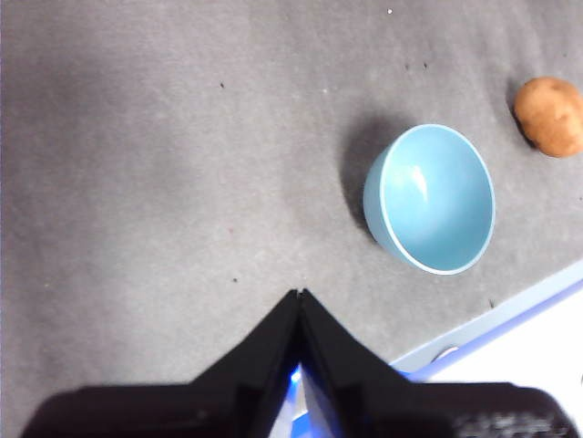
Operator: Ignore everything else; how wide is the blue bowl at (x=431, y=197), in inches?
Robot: The real-world width of the blue bowl at (x=431, y=197) is close to 4.7 in.
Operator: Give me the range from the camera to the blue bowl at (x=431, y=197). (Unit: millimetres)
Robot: From the viewpoint of this photo, the blue bowl at (x=431, y=197) is 386 mm away.
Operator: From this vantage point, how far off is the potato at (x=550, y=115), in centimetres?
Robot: The potato at (x=550, y=115) is at a depth of 43.6 cm.
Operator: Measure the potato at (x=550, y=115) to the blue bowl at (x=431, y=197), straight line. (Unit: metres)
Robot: A straight line from the potato at (x=550, y=115) to the blue bowl at (x=431, y=197) would be 0.173 m long.
